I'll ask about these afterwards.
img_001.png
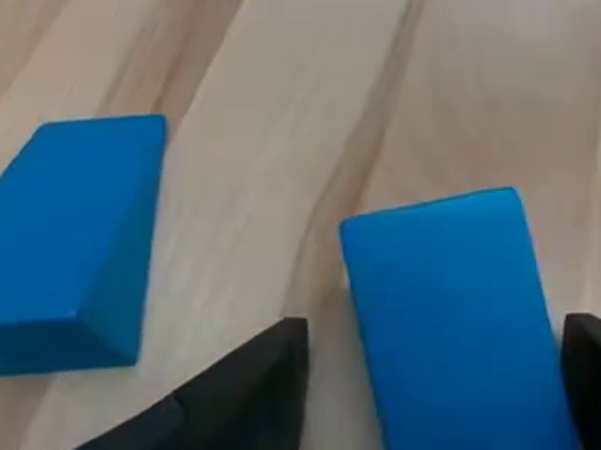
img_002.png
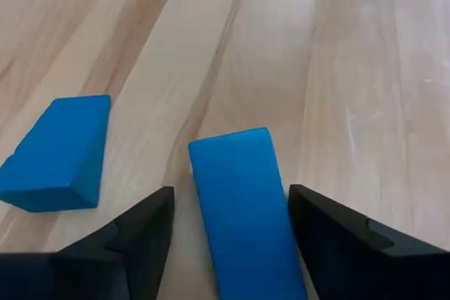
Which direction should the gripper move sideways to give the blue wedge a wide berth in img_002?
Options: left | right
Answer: right
